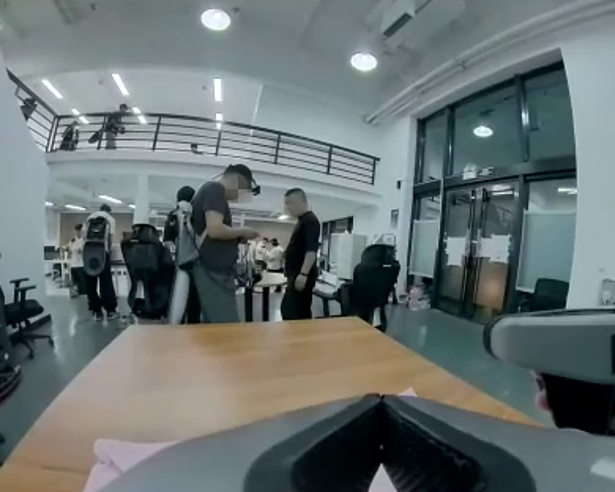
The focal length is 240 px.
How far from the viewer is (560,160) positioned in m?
2.12

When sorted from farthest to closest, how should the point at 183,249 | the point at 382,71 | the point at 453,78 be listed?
the point at 382,71 > the point at 453,78 > the point at 183,249

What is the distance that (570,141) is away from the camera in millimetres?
2025

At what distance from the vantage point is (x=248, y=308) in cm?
232.5

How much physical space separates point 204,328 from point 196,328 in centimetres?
3.1

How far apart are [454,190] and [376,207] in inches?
93.36

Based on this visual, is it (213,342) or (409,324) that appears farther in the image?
(409,324)

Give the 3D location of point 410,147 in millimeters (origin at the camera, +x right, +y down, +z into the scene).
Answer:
(2326, -2432, 5184)

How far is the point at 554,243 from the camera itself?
220.6cm

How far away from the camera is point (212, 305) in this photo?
153.1 centimetres

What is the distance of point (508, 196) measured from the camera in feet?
9.74

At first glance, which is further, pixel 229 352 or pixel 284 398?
pixel 229 352

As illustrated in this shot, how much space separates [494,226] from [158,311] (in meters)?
4.68

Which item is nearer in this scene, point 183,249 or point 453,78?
point 183,249

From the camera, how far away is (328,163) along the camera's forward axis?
5.87 meters

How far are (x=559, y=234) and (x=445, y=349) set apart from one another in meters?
2.38

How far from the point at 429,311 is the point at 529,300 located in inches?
79.03

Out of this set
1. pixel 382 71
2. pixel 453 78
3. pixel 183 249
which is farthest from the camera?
pixel 382 71

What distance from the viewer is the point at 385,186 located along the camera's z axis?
5.86 metres

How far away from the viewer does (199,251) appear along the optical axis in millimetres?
1541

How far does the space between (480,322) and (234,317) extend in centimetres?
385.8

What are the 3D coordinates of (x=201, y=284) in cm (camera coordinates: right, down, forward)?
(-69.9, 23.5, 155.5)

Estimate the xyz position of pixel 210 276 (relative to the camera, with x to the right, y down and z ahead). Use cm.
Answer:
(-62.9, 18.5, 155.4)
